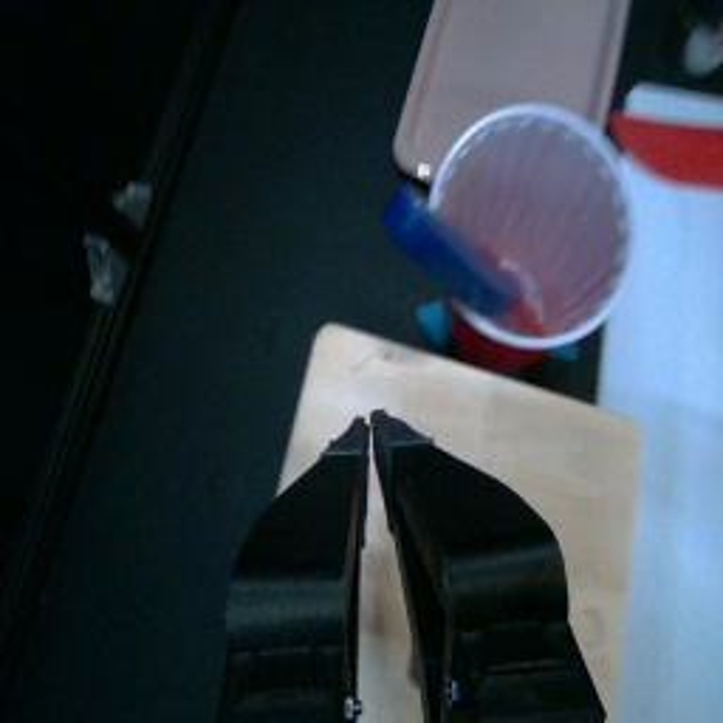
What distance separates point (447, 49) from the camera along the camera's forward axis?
0.36m

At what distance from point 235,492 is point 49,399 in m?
0.14

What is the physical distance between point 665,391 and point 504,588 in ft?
0.94

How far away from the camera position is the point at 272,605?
70mm

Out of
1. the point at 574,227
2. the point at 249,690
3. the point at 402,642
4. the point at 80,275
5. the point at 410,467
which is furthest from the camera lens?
the point at 80,275

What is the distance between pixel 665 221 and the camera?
1.027 ft

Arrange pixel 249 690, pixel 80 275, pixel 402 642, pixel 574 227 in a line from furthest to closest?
1. pixel 80 275
2. pixel 574 227
3. pixel 402 642
4. pixel 249 690

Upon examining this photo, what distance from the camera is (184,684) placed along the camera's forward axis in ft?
0.94

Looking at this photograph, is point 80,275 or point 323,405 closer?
point 323,405

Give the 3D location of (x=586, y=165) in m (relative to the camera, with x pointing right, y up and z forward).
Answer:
(0.120, 0.078, 0.225)

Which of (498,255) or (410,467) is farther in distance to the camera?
(498,255)

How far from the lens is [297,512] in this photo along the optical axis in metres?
0.09

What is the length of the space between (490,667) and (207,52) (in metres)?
0.42

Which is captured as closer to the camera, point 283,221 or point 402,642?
point 402,642

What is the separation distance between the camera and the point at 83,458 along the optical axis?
32.1 cm

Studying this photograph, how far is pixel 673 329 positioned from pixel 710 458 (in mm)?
67

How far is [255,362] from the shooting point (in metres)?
0.33

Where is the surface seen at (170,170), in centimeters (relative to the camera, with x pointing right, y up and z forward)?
(-15.1, 12.0, 36.0)

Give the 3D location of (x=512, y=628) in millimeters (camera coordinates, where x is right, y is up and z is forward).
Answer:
(26, -32, 71)

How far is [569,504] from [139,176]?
35.0 centimetres

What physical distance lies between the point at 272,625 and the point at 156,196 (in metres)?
0.34

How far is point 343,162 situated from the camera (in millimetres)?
351

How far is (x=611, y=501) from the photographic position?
0.602 feet
